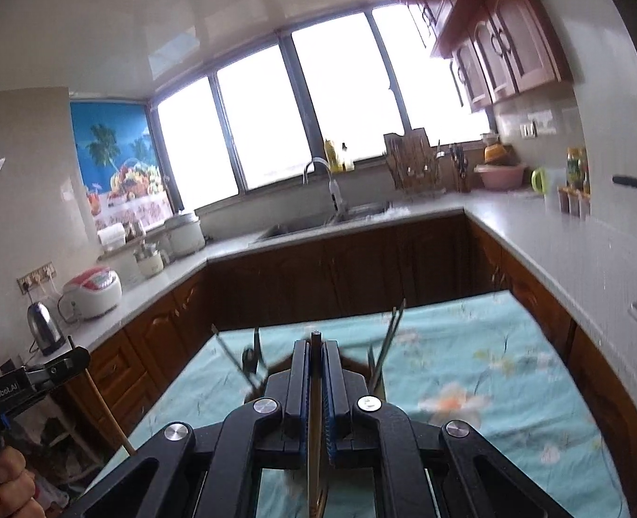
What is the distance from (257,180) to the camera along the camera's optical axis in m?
2.010

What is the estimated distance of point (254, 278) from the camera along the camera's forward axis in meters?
1.496

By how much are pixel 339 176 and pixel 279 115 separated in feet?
2.071

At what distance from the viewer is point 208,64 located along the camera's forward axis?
5.702 ft

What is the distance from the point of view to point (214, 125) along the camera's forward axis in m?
1.920

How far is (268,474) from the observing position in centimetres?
29.2

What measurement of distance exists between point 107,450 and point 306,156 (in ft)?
6.755

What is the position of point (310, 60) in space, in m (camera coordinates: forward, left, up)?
(1.657, 0.044, 1.372)

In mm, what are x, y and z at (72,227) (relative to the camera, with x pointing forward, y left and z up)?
(1197, 1398, 200)

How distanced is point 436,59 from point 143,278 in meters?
2.325

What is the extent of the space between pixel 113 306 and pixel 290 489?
1.212 metres

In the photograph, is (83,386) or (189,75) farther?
(189,75)

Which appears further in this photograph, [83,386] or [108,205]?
[108,205]

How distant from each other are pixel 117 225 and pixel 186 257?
511 mm

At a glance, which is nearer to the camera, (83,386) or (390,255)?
(83,386)

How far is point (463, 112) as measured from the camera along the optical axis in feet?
4.880

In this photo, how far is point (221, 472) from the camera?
49mm

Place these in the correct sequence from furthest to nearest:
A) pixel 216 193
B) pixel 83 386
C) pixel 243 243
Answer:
pixel 216 193 → pixel 243 243 → pixel 83 386

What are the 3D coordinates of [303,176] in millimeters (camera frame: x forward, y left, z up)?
(1824, 97, 536)

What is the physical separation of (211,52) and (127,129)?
842mm

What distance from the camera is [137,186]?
175.3cm

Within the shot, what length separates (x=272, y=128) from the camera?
1.866 meters

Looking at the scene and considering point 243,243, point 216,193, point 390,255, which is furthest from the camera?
point 216,193
